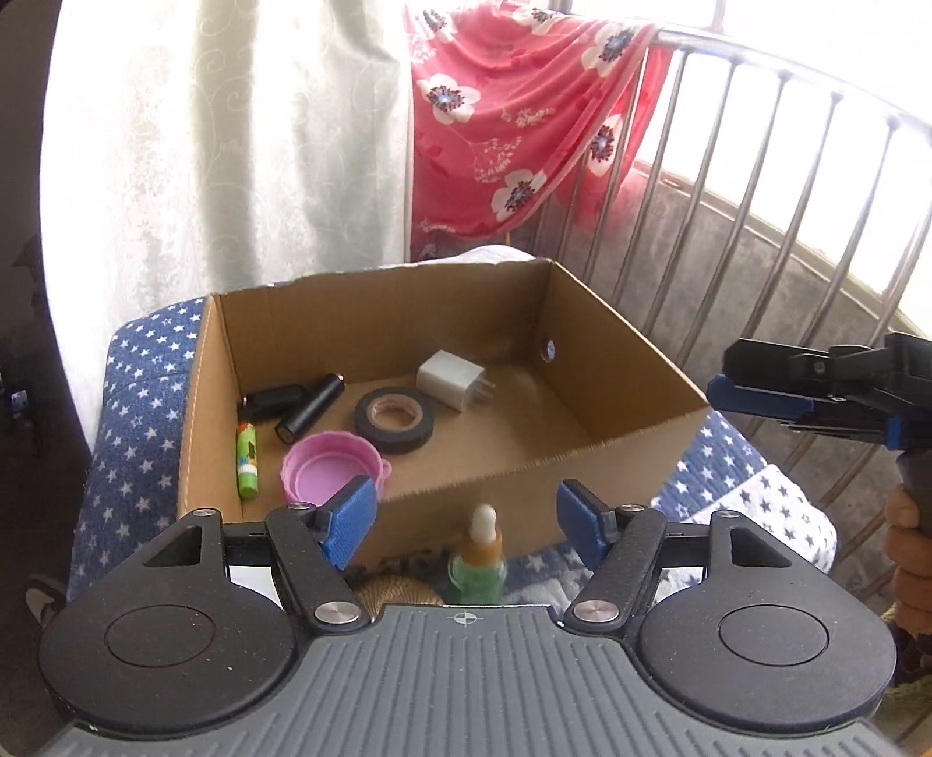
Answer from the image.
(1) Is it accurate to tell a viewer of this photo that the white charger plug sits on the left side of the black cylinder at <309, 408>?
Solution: no
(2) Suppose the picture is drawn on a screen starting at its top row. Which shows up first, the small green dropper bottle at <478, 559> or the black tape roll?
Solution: the black tape roll
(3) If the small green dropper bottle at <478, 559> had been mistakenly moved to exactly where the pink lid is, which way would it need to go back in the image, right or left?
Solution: right
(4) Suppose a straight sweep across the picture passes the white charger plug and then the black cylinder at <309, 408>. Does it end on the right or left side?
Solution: left
